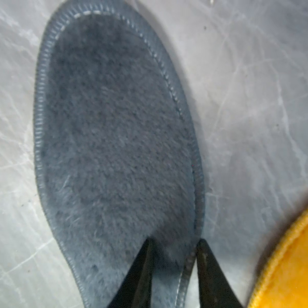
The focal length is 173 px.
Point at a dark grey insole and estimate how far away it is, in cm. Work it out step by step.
Location: (114, 133)
Edge pixels: (34, 156), (199, 151)
Span in the image = √((199 - 34)² + (156 - 151)²) = 165 px
True span ≈ 8.4 cm
Distance from the camera = focal length × true span / span in the image = 173 × 8.4 / 165 = 8.8 cm
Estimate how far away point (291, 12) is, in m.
0.08
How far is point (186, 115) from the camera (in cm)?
8.3
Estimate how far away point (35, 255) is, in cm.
10.3
